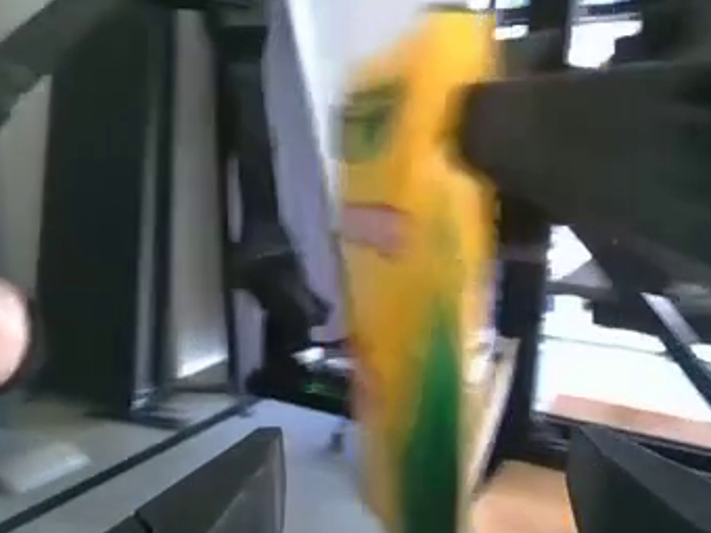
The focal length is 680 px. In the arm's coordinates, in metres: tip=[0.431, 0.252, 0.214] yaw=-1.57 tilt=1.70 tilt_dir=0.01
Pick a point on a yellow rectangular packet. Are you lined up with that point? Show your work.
Yellow rectangular packet: pixel (419, 205)
Going straight down, the gripper lands at: (440, 448)
Offset right in the picture ≈ -0.004 m
Offset up in the picture ≈ 0.007 m
Picture right, in the arm's axes = (cos(yaw), sin(yaw)) = (cos(-1.57), sin(-1.57)) = (0.001, -1.000)
Picture up, in the arm's axes = (-sin(yaw), cos(yaw)) = (1.000, 0.001)
Move = offset right × picture right + offset up × picture up = -0.004 × (0.001, -1.000) + 0.007 × (1.000, 0.001) = (0.007, 0.004) m
Target = tip + move = (0.431, 0.252) + (0.007, 0.004) = (0.438, 0.256) m
Distance to move = √(0.007² + 0.004²) = 0.008 m
Lined up (within 0.02 m)? 0.008 < 0.02, so yes
